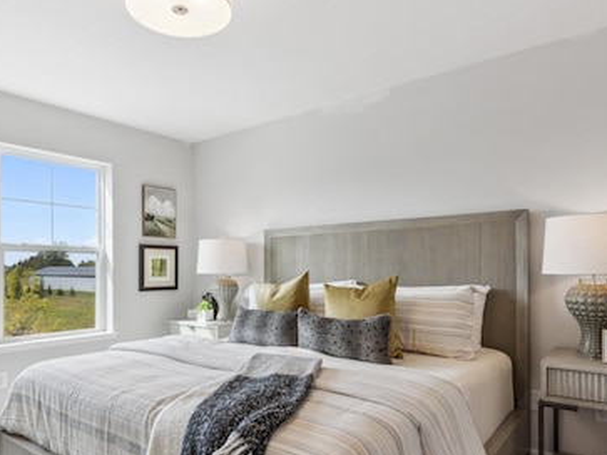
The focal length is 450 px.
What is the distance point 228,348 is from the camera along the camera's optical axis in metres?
2.47

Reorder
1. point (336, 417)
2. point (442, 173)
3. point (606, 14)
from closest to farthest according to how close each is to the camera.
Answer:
point (336, 417) < point (606, 14) < point (442, 173)

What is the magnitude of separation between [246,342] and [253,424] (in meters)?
1.46

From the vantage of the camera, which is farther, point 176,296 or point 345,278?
point 176,296

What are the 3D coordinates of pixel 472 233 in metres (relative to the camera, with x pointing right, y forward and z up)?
(1.08, 2.95, -0.05)

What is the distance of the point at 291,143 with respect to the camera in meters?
3.96

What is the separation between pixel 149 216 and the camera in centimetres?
428

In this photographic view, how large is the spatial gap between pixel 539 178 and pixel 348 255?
1345 mm

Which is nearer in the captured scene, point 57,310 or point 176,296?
point 57,310

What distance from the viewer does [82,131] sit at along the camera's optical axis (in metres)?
3.84

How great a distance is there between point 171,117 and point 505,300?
9.89 feet

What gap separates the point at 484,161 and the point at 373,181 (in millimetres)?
785

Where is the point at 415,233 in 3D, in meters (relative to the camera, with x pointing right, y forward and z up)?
(0.77, 3.16, -0.06)

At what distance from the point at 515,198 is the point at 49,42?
2942mm

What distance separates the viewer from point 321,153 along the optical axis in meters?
3.76

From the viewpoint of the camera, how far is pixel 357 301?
8.57 ft

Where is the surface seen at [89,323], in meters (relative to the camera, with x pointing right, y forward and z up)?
(-1.92, 3.85, -0.87)

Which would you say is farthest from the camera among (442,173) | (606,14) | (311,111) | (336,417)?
(311,111)

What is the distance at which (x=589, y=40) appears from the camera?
2.72 meters

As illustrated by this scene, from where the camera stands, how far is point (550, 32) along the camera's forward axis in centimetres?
271

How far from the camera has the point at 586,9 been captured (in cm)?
249

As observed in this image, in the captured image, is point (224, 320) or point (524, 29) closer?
point (524, 29)

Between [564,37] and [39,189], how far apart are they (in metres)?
3.87
